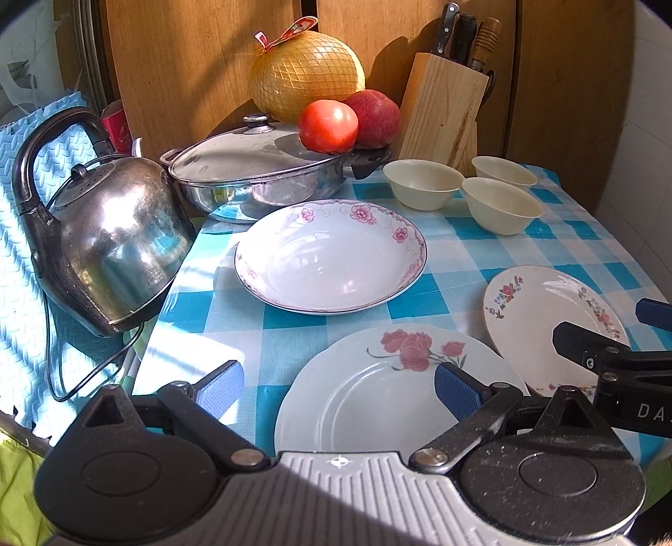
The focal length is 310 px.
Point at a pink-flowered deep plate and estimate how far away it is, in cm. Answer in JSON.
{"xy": [330, 256], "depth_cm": 32.5}
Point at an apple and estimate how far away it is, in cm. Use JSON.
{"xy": [379, 116], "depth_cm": 33.6}
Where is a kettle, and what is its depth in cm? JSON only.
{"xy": [110, 241], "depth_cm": 28.1}
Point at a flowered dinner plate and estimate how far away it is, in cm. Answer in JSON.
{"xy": [365, 395], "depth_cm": 20.4}
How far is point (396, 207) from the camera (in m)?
0.41
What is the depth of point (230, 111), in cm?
46.7
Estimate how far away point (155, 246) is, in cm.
33.1
